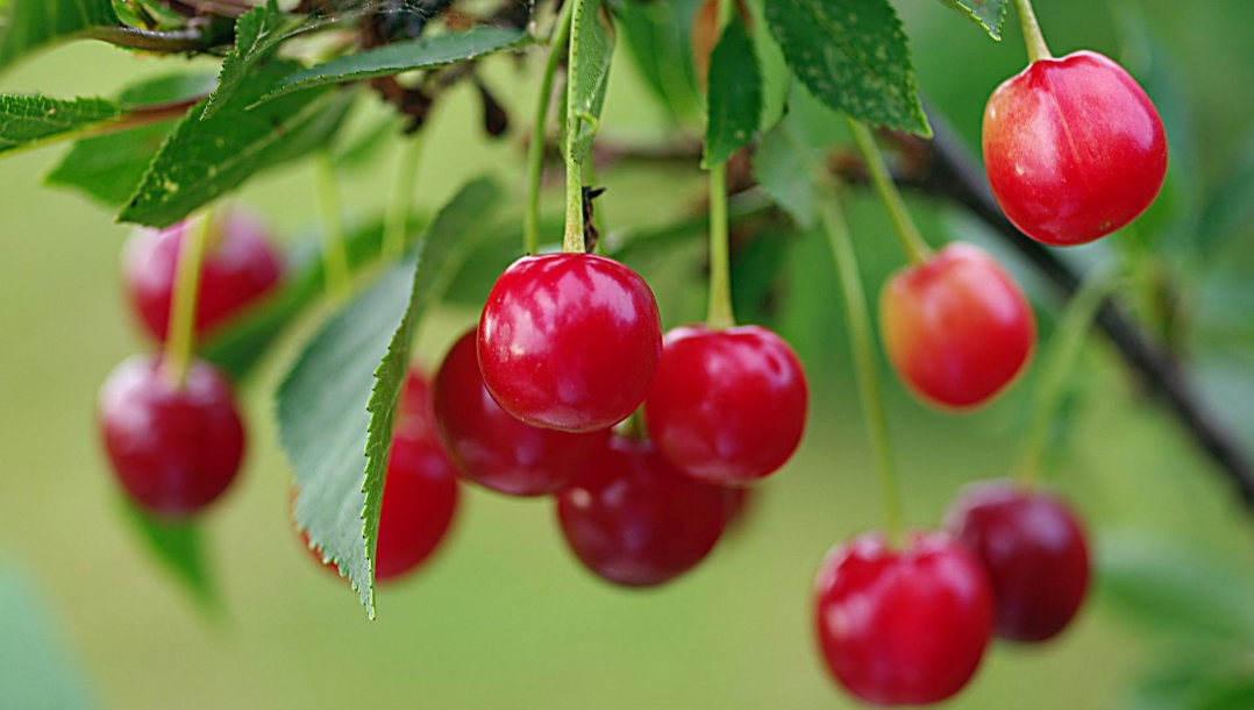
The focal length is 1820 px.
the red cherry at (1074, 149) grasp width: 0.017 metres.
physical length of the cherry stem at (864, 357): 0.047 metres.
